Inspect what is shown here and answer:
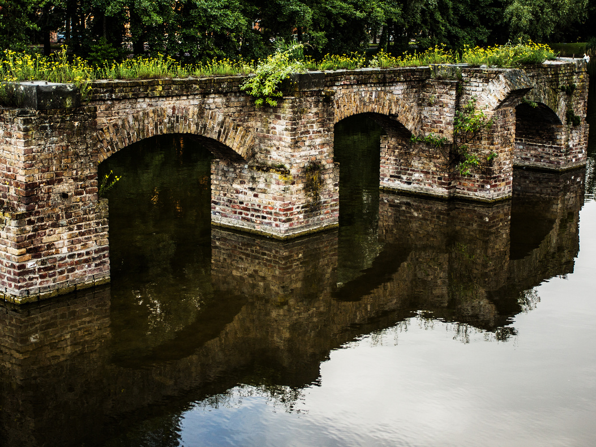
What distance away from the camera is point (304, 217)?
508 inches

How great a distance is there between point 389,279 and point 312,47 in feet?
70.4

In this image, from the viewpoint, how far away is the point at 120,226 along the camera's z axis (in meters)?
13.3

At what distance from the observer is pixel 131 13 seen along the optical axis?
78.4 ft

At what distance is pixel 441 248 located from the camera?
12.7 m

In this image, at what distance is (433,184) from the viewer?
51.3ft

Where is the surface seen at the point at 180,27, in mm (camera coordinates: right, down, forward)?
(-3836, -6388, 24678)

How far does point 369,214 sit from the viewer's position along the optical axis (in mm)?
14668

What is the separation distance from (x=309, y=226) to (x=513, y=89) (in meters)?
5.25

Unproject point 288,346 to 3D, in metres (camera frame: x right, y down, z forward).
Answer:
(-0.11, 1.40, 8.83)

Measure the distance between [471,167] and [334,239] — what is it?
3.95m

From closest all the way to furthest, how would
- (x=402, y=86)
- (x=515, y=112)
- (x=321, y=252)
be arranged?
(x=321, y=252)
(x=402, y=86)
(x=515, y=112)

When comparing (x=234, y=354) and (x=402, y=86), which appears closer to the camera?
(x=234, y=354)

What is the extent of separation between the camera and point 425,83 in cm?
1524

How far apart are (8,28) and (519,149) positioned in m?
15.5

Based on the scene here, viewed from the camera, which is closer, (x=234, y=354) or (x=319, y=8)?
(x=234, y=354)

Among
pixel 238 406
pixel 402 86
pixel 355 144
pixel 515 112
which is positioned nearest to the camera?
pixel 238 406

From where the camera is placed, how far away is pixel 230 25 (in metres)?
24.6

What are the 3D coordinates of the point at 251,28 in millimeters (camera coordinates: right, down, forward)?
(-1764, -7428, 28845)

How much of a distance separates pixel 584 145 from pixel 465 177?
19.2 ft

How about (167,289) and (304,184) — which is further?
(304,184)

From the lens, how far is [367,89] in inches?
547

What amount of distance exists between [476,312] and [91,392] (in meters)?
5.10
